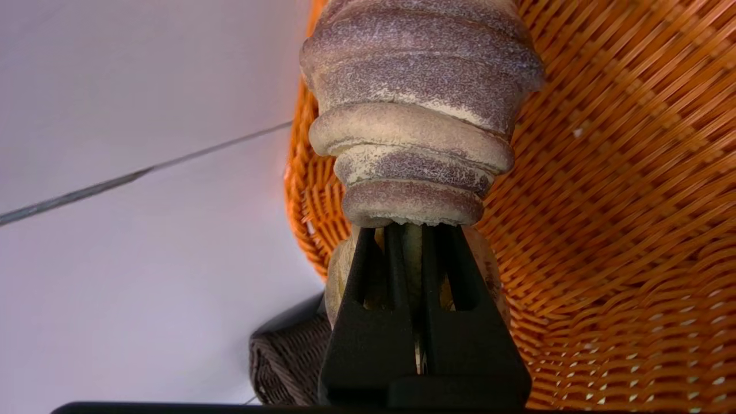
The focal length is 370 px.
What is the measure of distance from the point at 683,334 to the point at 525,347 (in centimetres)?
8.2

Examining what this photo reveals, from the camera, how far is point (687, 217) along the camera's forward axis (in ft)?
0.461

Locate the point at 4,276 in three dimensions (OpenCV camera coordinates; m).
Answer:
(-0.155, 0.028, 0.156)

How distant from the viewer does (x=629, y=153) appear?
0.474ft

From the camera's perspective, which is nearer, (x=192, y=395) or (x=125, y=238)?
(x=125, y=238)

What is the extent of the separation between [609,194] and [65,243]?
0.234 metres

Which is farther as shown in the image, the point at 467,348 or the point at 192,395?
the point at 192,395

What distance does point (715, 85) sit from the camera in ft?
0.391

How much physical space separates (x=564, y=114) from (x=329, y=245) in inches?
5.88

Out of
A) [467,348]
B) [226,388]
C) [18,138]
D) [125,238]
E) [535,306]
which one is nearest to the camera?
[467,348]

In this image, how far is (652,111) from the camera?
13.3cm

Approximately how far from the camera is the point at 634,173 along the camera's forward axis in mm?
146

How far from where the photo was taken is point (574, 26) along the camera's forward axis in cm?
13.7

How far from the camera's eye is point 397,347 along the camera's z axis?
0.070 m

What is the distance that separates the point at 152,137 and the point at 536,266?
0.624 feet

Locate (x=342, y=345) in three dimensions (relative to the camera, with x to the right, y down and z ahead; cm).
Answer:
(-0.5, 2.6, 7.0)

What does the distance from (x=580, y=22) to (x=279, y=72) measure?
11.9 centimetres

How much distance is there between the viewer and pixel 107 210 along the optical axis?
0.526 feet

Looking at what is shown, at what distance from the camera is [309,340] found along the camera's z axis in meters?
0.429

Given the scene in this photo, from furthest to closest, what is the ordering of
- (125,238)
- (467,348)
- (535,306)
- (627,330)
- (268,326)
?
(268,326) > (535,306) > (125,238) > (627,330) > (467,348)

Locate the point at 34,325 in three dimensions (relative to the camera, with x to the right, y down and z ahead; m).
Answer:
(-0.176, 0.061, 0.193)

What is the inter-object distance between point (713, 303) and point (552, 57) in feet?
0.350

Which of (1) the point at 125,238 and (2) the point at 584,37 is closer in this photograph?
(2) the point at 584,37
